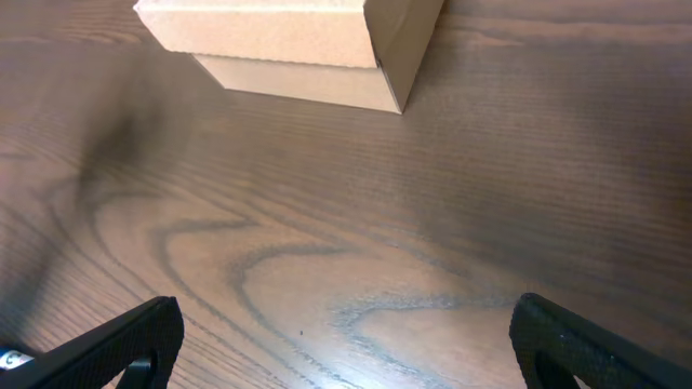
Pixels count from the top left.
how far is the box located at <320, 50> in front of gripper along the direction its pointing
(Unit: inches)
6

Gripper needs to go left or right to reach the box located at <320, 50>?
left

